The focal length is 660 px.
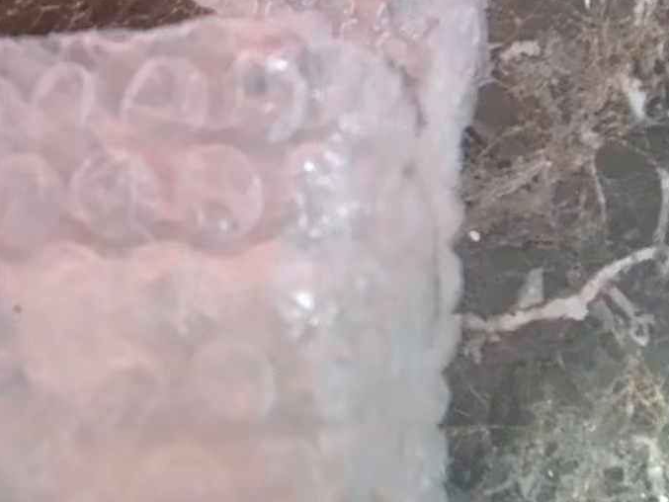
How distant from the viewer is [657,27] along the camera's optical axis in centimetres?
24.6

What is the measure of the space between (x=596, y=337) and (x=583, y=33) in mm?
89

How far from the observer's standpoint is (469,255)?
202 mm

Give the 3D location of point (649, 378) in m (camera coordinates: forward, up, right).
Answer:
(0.234, -0.036, 0.092)

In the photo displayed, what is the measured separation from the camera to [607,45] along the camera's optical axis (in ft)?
0.77

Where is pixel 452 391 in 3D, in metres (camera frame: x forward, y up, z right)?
(0.197, -0.036, 0.029)

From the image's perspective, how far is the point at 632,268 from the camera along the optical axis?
234mm

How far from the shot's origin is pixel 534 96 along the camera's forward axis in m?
0.22

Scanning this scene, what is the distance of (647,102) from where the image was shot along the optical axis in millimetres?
242

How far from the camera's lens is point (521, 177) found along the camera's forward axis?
214 mm

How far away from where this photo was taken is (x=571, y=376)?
219 mm

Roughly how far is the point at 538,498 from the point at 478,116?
0.10 metres

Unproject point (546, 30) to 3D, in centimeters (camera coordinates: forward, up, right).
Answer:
(22.2, 6.5, 6.2)

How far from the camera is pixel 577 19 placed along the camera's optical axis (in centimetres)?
22.9

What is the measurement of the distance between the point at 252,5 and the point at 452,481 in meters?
0.13
